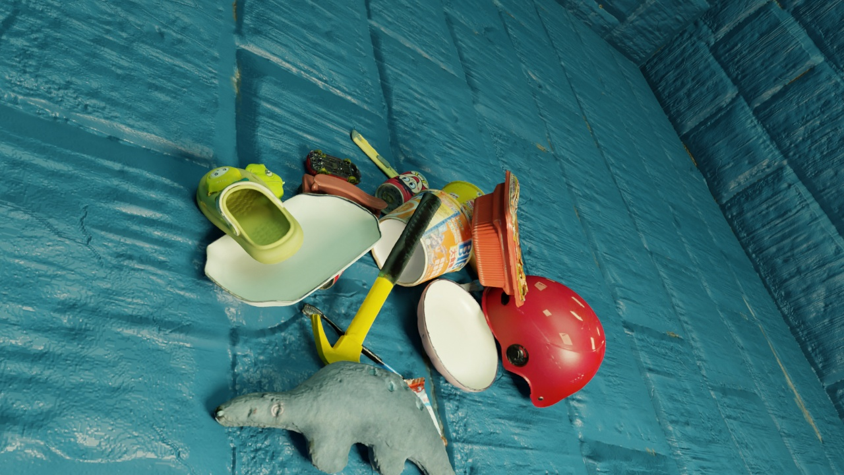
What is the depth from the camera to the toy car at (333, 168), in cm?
104.5
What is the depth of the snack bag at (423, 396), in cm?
87.1
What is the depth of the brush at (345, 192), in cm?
98.4
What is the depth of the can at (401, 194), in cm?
110.7
